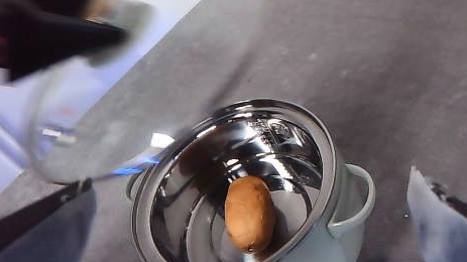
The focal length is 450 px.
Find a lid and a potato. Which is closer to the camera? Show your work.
Lid: pixel (77, 141), depth ≈ 38.0 cm
Potato: pixel (249, 204), depth ≈ 49.0 cm
Compare the depths: 38.0 < 49.0
Closer to the camera: lid
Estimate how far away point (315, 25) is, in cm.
87.0
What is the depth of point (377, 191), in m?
0.572
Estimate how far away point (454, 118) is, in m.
0.603
